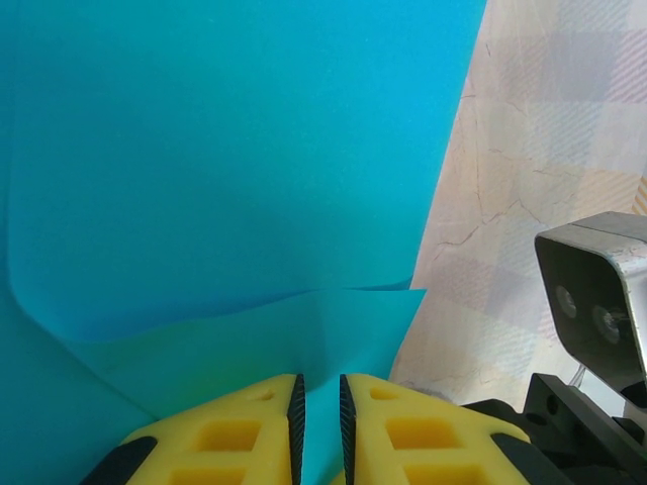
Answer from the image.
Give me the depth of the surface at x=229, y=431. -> Somewhere near 69 millimeters.
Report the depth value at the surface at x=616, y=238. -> It's 97 millimeters away.
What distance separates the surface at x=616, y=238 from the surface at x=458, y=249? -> Close to 50 millimeters.
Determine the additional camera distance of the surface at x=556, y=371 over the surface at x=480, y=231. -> My estimate is 234 millimeters.
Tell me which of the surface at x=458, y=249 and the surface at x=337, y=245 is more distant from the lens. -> The farther one is the surface at x=458, y=249.
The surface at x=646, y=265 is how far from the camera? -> Maybe 87 millimeters.
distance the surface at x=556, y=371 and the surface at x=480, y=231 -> Close to 318 millimeters.
